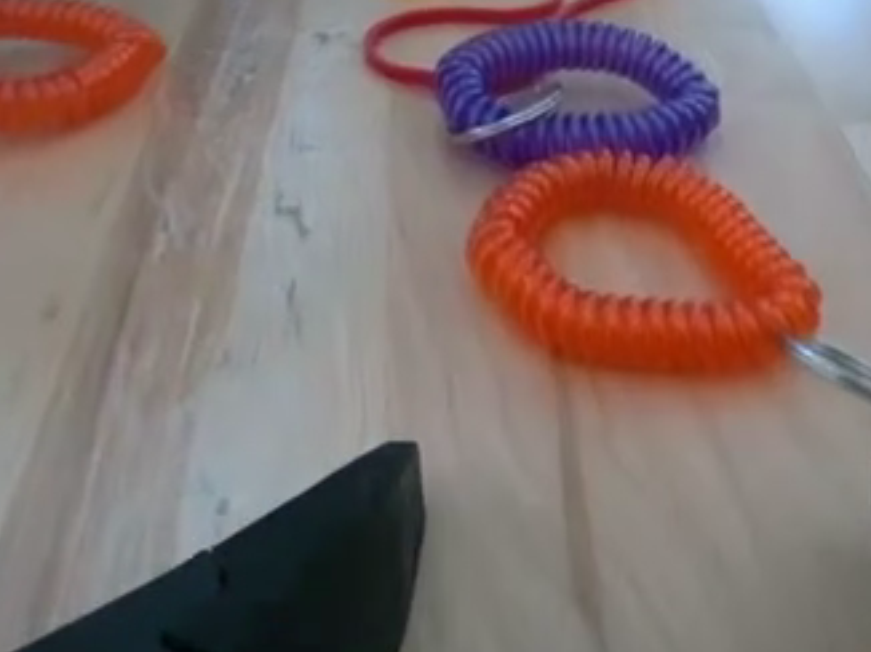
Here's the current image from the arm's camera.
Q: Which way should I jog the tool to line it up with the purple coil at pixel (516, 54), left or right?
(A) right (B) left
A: (B) left
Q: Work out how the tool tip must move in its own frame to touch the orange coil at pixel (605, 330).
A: 0.2 inches left, 0.4 inches up and 0.9 inches forward
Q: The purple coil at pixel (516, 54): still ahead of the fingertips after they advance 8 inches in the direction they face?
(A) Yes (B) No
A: (B) No
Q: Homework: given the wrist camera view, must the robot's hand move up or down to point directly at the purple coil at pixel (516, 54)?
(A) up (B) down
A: (A) up
